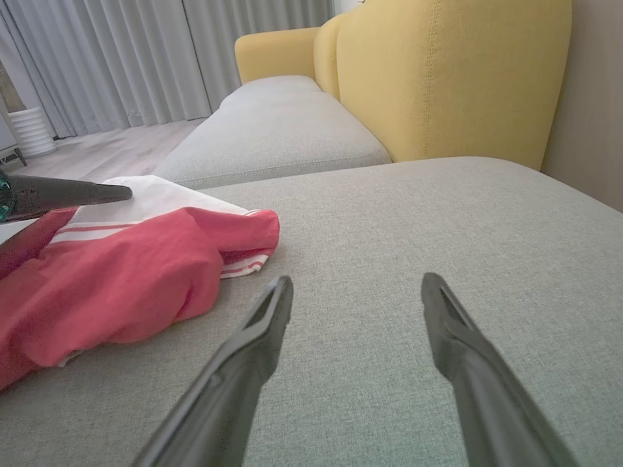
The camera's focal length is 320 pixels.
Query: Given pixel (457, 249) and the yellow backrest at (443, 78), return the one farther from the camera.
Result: The yellow backrest at (443, 78)
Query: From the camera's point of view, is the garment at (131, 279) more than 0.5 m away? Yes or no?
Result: No
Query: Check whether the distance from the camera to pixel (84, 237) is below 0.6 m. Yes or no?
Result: Yes
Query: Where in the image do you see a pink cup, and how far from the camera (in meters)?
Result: I don't see a pink cup.
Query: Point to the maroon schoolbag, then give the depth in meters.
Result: There isn't a maroon schoolbag in this view.
